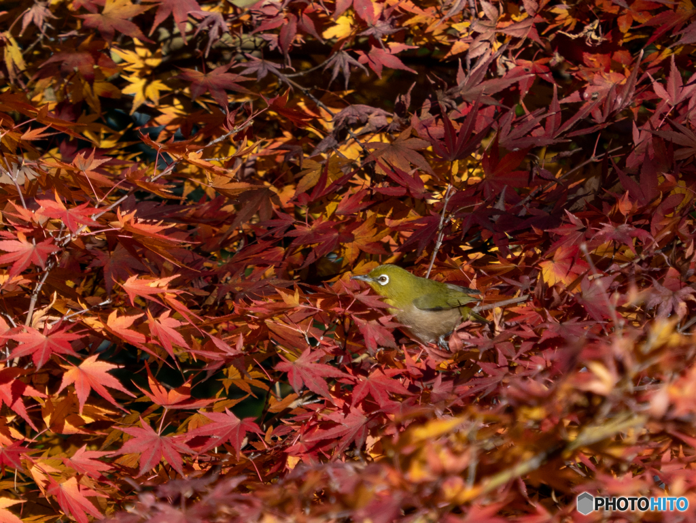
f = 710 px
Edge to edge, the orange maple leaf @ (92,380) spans 50 mm.
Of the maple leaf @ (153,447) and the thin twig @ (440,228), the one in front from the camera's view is the maple leaf.
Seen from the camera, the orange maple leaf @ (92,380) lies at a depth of 449 mm.
